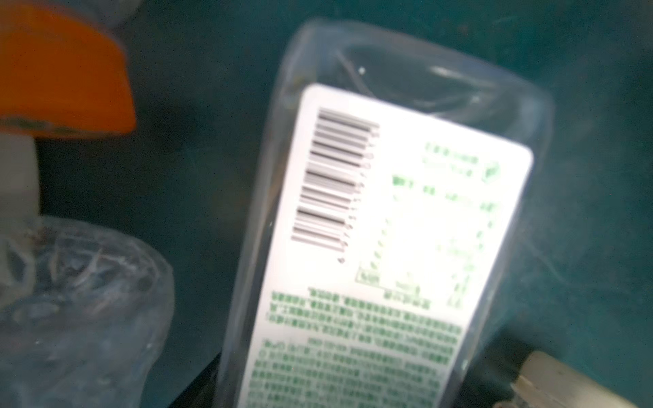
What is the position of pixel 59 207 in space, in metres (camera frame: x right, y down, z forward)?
(-0.096, -0.006, 0.084)

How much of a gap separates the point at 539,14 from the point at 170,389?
203mm

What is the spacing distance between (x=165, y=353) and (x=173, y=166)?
75 mm

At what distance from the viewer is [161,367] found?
0.332 feet

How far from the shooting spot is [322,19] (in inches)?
3.12

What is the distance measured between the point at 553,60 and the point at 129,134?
157mm

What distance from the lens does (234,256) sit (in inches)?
3.70

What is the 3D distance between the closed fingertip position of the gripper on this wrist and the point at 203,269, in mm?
58

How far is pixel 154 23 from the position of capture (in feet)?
0.254

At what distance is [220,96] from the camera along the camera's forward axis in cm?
8.3

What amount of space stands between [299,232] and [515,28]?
104 mm

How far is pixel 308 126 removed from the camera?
2.03 inches

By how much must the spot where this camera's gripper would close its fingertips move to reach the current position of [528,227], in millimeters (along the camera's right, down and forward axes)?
(87, -50, 1)

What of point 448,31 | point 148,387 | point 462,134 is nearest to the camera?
point 462,134

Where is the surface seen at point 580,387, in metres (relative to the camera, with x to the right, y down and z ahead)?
(0.093, 0.054, 0.081)

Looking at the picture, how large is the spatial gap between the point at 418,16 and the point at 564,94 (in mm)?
62

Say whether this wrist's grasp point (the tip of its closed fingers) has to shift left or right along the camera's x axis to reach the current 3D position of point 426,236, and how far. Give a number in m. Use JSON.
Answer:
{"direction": "right", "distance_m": 0.025}

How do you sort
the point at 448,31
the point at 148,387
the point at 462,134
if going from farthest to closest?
the point at 148,387 > the point at 448,31 > the point at 462,134

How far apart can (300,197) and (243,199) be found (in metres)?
0.045

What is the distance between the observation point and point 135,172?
85 millimetres

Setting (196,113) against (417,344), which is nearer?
(417,344)

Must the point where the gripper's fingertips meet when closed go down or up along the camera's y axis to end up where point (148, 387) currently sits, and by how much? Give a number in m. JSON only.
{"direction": "down", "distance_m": 0.017}

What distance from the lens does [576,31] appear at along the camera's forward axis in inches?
3.26

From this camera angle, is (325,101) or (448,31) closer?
(325,101)

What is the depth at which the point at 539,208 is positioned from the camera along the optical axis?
3.69 inches

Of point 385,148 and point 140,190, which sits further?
point 140,190

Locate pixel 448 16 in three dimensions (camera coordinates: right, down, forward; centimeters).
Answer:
(4.5, -6.8, 8.1)
